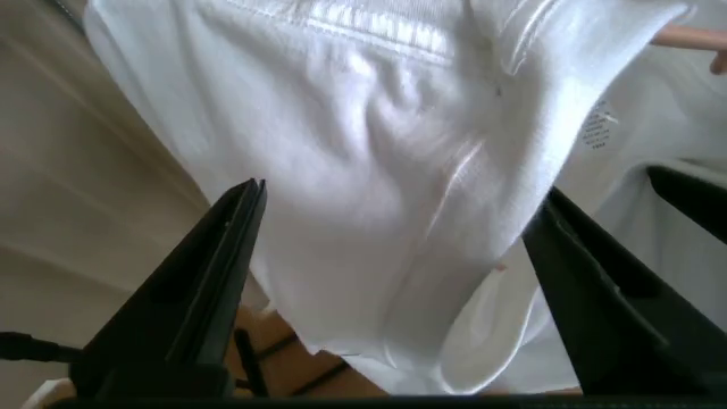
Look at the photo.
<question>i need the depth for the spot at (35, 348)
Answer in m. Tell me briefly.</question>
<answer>Roughly 0.505 m from the viewpoint.</answer>
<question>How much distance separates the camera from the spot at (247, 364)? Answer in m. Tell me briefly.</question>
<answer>It's about 1.220 m away.</answer>
